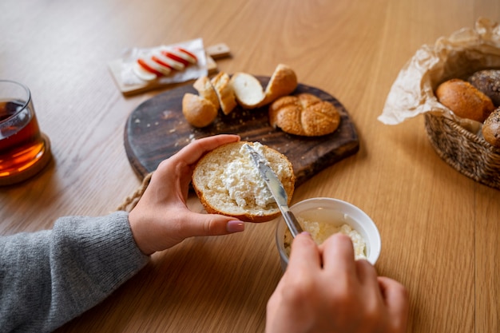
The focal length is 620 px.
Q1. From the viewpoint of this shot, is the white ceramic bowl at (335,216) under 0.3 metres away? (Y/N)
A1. N

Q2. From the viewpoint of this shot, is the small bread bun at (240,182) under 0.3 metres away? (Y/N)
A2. N

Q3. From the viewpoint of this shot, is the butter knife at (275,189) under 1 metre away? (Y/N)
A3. Y

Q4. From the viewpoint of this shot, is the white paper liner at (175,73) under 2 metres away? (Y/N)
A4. Y

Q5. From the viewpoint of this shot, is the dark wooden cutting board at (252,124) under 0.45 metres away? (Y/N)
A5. N

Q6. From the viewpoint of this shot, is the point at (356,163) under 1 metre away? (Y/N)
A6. Y

